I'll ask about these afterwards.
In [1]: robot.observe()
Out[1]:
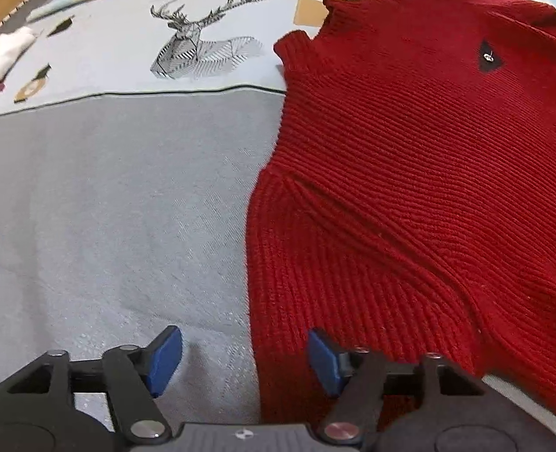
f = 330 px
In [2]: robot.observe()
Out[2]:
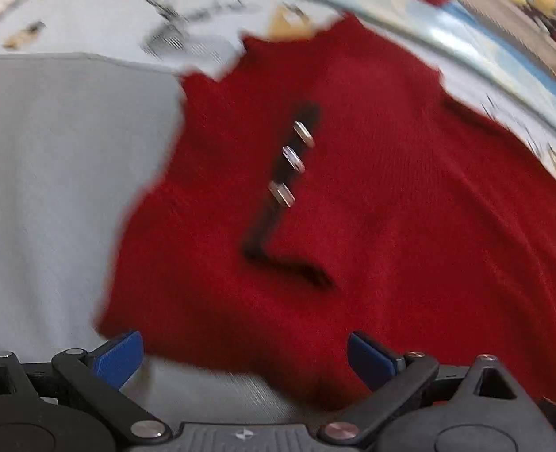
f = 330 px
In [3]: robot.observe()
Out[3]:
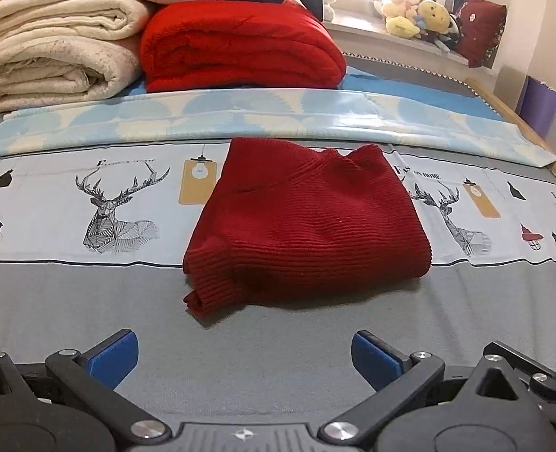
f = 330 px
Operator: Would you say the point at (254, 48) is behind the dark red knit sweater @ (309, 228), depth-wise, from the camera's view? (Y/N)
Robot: Y.
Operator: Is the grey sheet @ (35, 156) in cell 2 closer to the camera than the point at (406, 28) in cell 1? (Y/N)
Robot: Y.
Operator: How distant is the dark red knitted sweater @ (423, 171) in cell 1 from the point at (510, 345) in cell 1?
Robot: Around 12.8 cm.
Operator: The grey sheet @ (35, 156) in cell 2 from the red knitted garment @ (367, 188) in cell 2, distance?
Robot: Around 30.3 cm.
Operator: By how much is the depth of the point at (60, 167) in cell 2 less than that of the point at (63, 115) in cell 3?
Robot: 50.8 cm.
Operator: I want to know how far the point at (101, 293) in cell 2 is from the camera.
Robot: Around 20.4 cm.
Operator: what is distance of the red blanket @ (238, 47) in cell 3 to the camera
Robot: Around 80.7 cm.
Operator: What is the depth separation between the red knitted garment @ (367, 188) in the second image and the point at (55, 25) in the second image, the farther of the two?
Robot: Around 7.7 cm.
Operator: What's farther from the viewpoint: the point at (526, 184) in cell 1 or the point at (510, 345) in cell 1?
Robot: The point at (526, 184) in cell 1.
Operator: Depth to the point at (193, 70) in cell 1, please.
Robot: Around 30.3 cm.
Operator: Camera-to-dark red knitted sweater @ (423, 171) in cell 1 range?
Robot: Around 20.8 cm.
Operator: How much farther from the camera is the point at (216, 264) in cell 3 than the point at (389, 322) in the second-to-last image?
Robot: 16.9 cm.
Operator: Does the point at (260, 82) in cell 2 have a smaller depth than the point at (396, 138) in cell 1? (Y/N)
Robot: N.
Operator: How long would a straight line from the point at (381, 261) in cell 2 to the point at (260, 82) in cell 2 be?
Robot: Around 22.0 cm.
